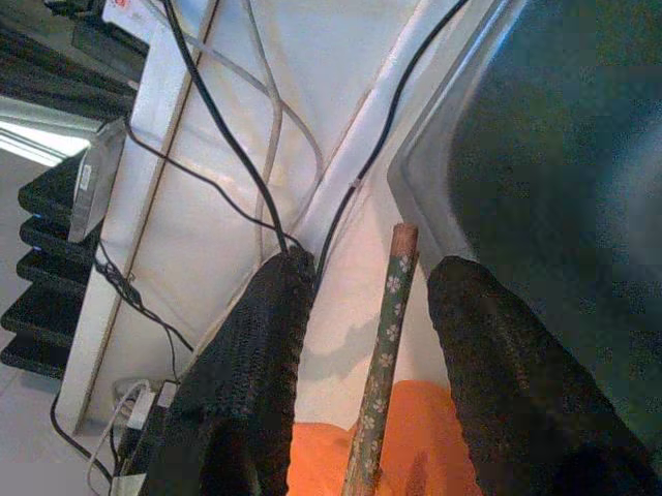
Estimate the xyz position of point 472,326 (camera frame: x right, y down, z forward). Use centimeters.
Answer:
(2.6, 1.5, 7.9)

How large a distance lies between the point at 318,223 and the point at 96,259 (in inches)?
10.28

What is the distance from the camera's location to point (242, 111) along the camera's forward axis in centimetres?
40.3

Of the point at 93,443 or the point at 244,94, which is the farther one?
the point at 93,443

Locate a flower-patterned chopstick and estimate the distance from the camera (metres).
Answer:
(383, 350), 0.109 metres

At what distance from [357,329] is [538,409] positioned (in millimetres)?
278

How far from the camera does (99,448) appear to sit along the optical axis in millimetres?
645

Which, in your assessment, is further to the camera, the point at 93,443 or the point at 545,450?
the point at 93,443

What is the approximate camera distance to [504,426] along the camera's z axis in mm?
65

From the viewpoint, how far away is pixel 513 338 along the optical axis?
0.070m

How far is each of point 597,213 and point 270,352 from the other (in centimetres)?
33.1

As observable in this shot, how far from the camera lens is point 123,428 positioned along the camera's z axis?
2.074 feet

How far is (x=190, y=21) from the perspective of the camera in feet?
1.162

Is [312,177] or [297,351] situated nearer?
[297,351]

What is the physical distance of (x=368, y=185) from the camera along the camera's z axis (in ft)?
1.438

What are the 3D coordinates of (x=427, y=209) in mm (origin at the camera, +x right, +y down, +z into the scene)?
(68, -29, 307)

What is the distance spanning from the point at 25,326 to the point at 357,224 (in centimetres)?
54.1

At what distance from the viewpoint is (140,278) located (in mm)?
524
